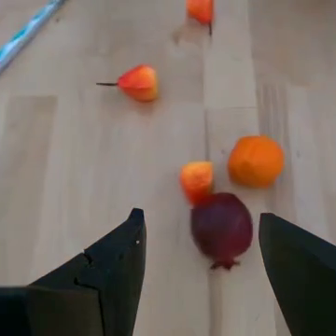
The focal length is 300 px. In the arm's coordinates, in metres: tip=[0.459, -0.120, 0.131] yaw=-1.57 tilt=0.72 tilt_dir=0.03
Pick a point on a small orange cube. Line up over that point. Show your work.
Small orange cube: at (197, 178)
Where the gripper would land: (191, 258)
Gap right in the picture ≈ 0.005 m
Gap up in the picture ≈ 0.056 m
Picture right, in the arm's axes = (cos(yaw), sin(yaw)) = (cos(-1.57), sin(-1.57)) = (0.001, -1.000)
Picture up, in the arm's axes = (-sin(yaw), cos(yaw)) = (1.000, 0.001)
Move = gap right × picture right + gap up × picture up = 0.005 × (0.001, -1.000) + 0.056 × (1.000, 0.001) = (0.056, -0.005) m
Goal = tip + move = (0.459, -0.120) + (0.056, -0.005) = (0.515, -0.125) m
Distance to move = √(0.056² + (-0.005)²) = 0.056 m
Lined up to begin with (within 0.02 m)? 0.056 ≥ 0.02, so no
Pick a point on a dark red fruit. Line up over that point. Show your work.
Dark red fruit: at (222, 229)
Where the gripper would land: (191, 258)
Gap right in the picture ≈ 0.019 m
Gap up in the picture ≈ 0.014 m
Picture right, in the arm's axes = (cos(yaw), sin(yaw)) = (cos(-1.57), sin(-1.57)) = (0.001, -1.000)
Picture up, in the arm's axes = (-sin(yaw), cos(yaw)) = (1.000, 0.001)
Move = gap right × picture right + gap up × picture up = 0.019 × (0.001, -1.000) + 0.014 × (1.000, 0.001) = (0.014, -0.019) m
Goal = tip + move = (0.459, -0.120) + (0.014, -0.019) = (0.473, -0.139) m
Distance to move = √(0.014² + (-0.019)²) = 0.024 m
Lined up to begin with (within 0.02 m)? 0.024 ≥ 0.02, so no
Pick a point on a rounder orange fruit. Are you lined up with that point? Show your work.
Rounder orange fruit: at (255, 160)
Where the gripper would land: (191, 258)
Gap right in the picture ≈ 0.046 m
Gap up in the picture ≈ 0.064 m
Picture right, in the arm's axes = (cos(yaw), sin(yaw)) = (cos(-1.57), sin(-1.57)) = (0.001, -1.000)
Picture up, in the arm's axes = (-sin(yaw), cos(yaw)) = (1.000, 0.001)
Move = gap right × picture right + gap up × picture up = 0.046 × (0.001, -1.000) + 0.064 × (1.000, 0.001) = (0.064, -0.046) m
Goal = tip + move = (0.459, -0.120) + (0.064, -0.046) = (0.523, -0.166) m
Distance to move = √(0.064² + (-0.046)²) = 0.079 m
Lined up (within 0.02 m)? 0.079 ≥ 0.02, so no
